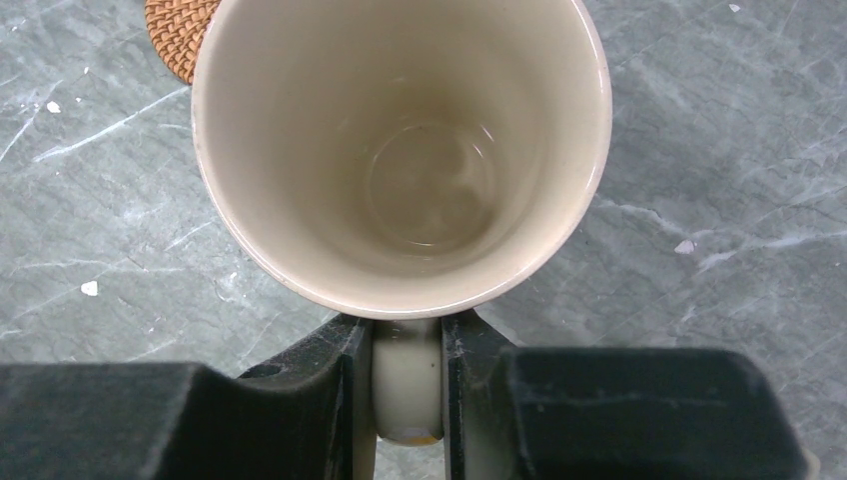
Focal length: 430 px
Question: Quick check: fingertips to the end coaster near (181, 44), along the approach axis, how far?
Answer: To be level with the end coaster near (181, 44), the gripper must still advance 15.6 centimeters.

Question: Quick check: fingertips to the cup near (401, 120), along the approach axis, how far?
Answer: To be level with the cup near (401, 120), the gripper must still advance 8.7 centimeters.

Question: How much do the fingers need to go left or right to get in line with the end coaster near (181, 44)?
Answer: The lateral move that lines the hand up with the end coaster near (181, 44) is 13.5 centimeters left.

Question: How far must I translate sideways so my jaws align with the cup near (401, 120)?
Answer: The sideways correction needed to align the end effector with the cup near (401, 120) is 0.9 centimeters left.

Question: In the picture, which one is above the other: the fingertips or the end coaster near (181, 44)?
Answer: In the picture, the end coaster near (181, 44) is above the fingertips.

